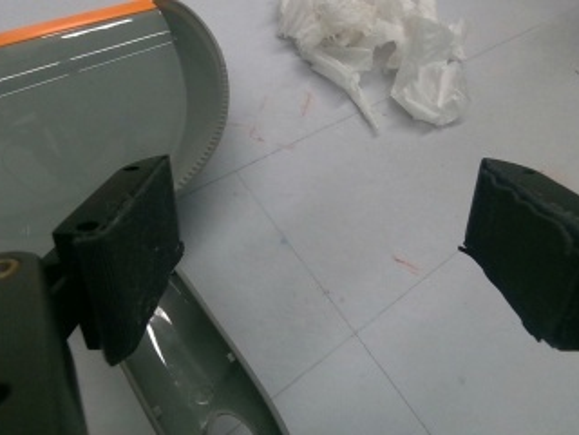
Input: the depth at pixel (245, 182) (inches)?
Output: 7
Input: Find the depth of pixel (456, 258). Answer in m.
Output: 0.18
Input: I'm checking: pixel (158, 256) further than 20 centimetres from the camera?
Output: No.
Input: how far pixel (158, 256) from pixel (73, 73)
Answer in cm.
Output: 16
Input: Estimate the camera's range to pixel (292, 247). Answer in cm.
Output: 17
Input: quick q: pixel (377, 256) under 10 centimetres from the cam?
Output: No.
